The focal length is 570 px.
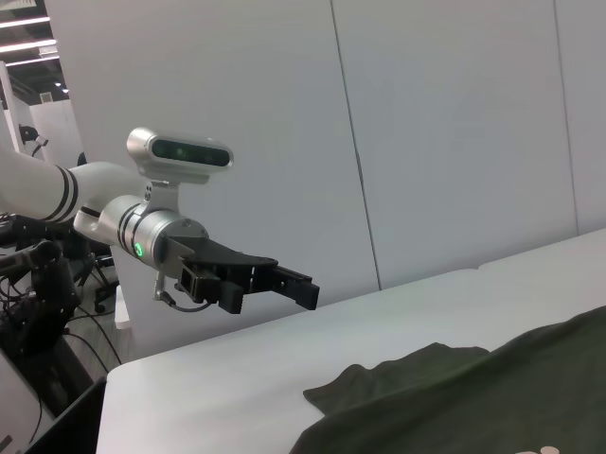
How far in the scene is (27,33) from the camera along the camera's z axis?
11.937ft

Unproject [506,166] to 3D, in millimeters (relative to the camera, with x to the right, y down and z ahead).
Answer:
(341, -108, 994)

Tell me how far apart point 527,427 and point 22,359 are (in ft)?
5.332

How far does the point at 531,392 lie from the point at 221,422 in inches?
12.43

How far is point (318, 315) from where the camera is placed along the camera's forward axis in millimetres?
887

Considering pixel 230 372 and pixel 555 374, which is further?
pixel 230 372

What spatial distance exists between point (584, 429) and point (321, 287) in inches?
20.62

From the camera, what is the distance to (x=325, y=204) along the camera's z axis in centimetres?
92.1

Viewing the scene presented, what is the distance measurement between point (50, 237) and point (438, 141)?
1.163 meters

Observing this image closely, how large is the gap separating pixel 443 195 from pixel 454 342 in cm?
34.1

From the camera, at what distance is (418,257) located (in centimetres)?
98.5

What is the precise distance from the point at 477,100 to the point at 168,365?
641 millimetres

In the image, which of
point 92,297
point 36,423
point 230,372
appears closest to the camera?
point 230,372

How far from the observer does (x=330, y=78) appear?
0.879 metres

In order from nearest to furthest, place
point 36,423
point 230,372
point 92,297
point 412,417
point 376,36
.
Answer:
point 412,417 → point 230,372 → point 376,36 → point 36,423 → point 92,297

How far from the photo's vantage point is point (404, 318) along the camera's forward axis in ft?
2.645

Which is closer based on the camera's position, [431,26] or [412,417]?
[412,417]

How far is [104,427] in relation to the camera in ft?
2.137

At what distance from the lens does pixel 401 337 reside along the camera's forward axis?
746mm

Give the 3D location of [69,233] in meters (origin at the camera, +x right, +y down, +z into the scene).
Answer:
(-0.690, 0.010, 1.671)

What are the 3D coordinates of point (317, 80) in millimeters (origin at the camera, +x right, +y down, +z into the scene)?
(14, -227, 874)

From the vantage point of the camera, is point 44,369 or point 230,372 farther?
point 44,369

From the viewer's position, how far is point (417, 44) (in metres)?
0.906
